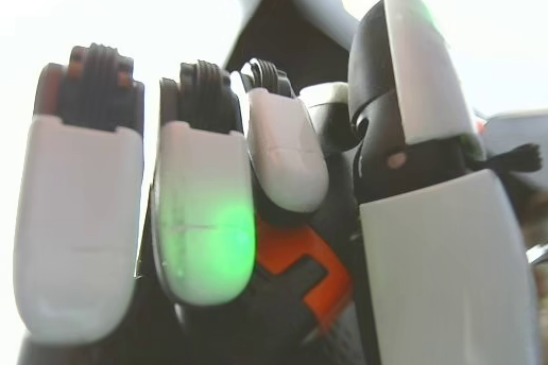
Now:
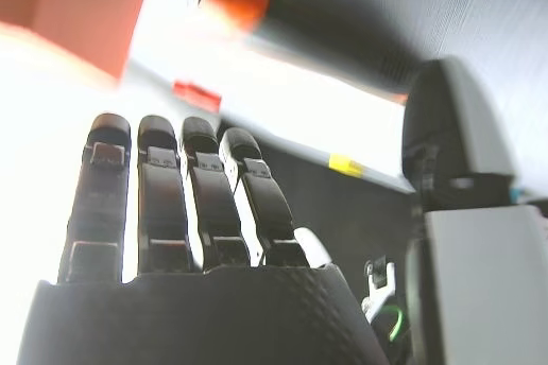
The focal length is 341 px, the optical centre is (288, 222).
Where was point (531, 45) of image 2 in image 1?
out of view
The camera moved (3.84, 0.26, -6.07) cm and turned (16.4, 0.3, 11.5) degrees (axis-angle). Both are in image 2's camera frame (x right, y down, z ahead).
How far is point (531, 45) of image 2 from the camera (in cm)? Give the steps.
In image 1: out of view, so can't triangulate
Depth ≈ 12.4 cm
